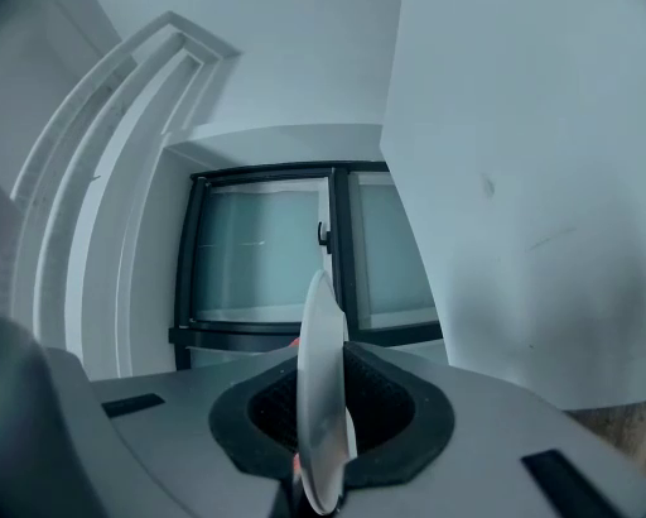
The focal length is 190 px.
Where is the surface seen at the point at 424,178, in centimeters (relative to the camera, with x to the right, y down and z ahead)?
(21.7, -17.3, 35.7)

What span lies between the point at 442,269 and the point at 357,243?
64.4cm

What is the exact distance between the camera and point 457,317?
27.4 centimetres

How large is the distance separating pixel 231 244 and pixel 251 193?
309mm

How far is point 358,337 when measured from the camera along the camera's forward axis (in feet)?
2.54

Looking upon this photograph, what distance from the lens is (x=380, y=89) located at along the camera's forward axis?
0.73m

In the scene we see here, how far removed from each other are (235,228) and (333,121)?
729 mm

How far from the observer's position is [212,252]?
3.200 ft

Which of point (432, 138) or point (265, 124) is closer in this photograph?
point (432, 138)

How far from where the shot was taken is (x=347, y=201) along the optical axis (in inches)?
37.01

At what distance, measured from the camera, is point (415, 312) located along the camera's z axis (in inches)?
34.59

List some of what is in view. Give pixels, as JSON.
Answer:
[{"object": "plate", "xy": [321, 375]}]

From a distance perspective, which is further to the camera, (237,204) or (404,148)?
(237,204)

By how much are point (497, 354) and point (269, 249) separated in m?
0.95

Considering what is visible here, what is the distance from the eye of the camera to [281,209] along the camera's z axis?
3.304 feet

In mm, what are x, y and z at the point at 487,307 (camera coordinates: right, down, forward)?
(224, 69, 205)

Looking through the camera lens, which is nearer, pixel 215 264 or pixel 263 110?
pixel 263 110

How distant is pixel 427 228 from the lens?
369 millimetres
